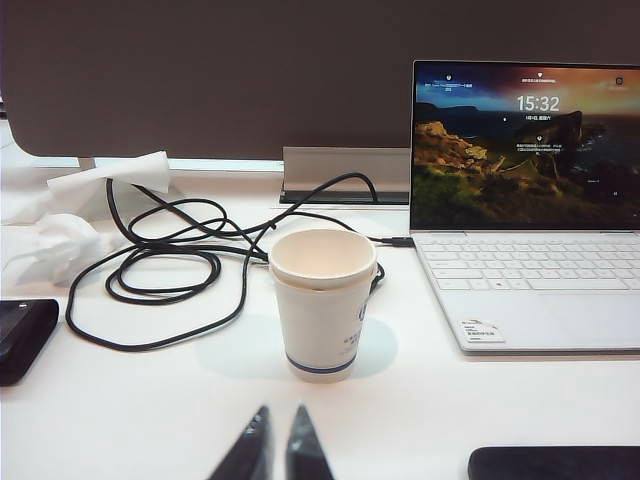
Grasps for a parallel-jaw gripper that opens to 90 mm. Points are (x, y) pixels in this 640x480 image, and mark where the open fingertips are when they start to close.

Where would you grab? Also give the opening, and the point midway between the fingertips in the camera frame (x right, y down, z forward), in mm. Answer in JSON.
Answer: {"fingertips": [[257, 286], [386, 289]], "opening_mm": 90, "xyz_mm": [-4, 33, 317]}

